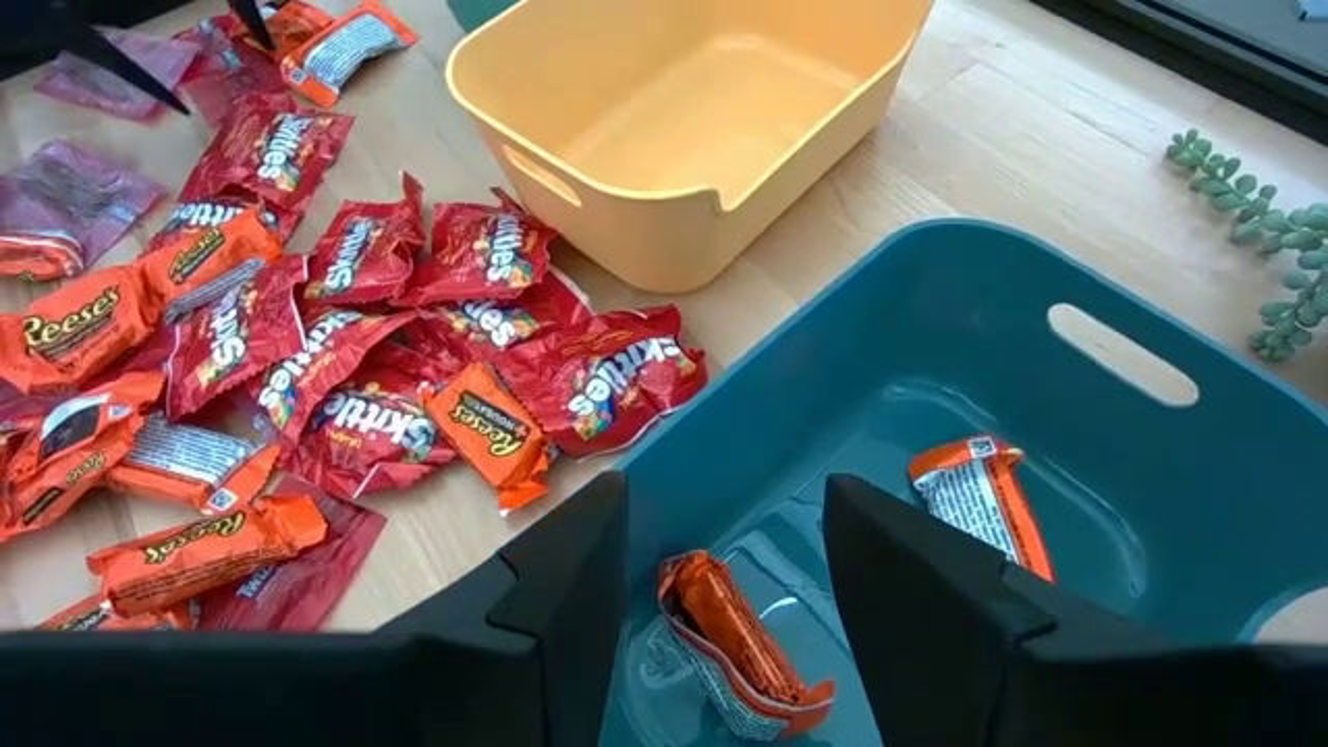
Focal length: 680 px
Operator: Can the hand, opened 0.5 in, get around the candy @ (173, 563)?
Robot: no
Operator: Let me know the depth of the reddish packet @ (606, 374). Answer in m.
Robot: 0.269 m
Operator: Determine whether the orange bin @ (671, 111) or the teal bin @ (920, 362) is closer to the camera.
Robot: the teal bin
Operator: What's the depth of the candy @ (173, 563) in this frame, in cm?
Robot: 23.5 cm
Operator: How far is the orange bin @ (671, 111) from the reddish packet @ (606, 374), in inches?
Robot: 7.1 in
